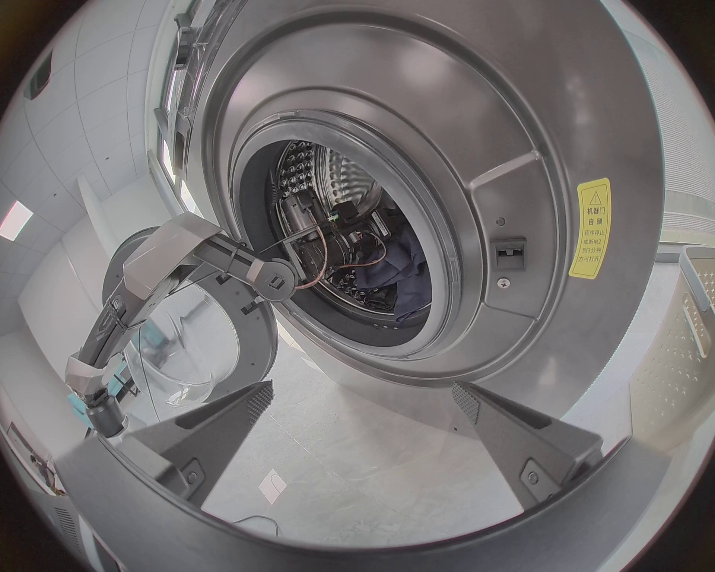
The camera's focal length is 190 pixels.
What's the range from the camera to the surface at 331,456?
41.5 centimetres
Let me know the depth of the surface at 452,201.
9.9 centimetres
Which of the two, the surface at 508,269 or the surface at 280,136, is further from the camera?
The surface at 280,136
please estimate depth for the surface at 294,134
11.6 centimetres
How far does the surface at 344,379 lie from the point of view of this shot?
51.2 centimetres
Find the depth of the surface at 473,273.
11.9 centimetres
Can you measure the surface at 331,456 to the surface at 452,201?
61.7 centimetres
